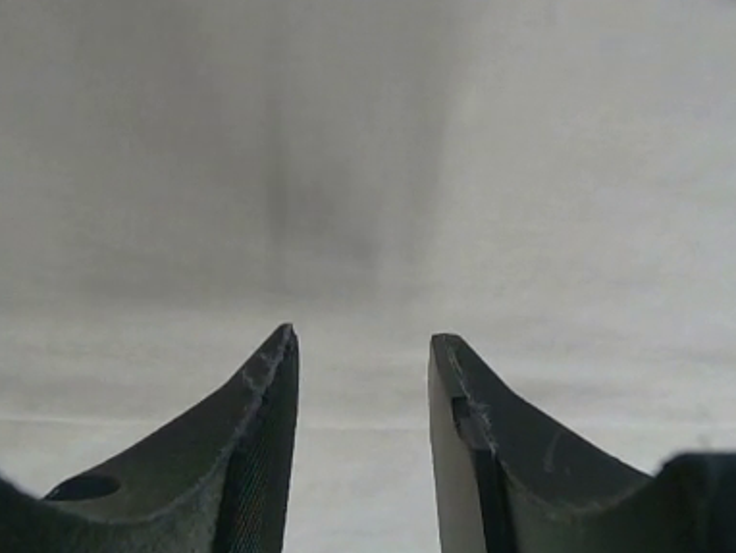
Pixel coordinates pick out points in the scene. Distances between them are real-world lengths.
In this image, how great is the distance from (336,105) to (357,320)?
0.172 ft

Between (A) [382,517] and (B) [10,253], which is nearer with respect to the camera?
(B) [10,253]

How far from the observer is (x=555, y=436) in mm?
93

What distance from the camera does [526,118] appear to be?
0.531ft

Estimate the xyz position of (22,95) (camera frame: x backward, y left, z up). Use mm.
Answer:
(-137, 63, 33)

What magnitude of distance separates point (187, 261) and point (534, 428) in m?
0.091

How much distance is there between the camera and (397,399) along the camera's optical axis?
0.193 meters

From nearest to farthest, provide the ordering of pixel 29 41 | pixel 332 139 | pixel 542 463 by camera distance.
pixel 542 463 < pixel 29 41 < pixel 332 139

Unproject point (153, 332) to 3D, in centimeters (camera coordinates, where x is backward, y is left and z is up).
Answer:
(-16.7, 4.7, -1.2)

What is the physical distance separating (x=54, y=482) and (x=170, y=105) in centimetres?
9.7

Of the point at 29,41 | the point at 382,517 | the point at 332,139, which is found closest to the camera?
the point at 29,41

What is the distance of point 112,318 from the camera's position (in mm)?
164

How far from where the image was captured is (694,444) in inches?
9.03

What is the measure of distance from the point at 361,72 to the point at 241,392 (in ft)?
0.233

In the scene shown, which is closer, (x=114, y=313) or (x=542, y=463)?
(x=542, y=463)

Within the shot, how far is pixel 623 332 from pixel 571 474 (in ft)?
0.426

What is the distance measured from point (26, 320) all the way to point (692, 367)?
0.172 m

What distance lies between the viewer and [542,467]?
8.1cm

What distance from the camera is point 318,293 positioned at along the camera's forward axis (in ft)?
0.565

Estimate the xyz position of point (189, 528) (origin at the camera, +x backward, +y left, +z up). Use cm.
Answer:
(-6.0, 1.4, -2.0)

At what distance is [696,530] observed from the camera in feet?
0.118

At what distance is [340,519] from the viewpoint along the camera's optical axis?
0.689ft

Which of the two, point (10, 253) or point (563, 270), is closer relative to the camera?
point (10, 253)
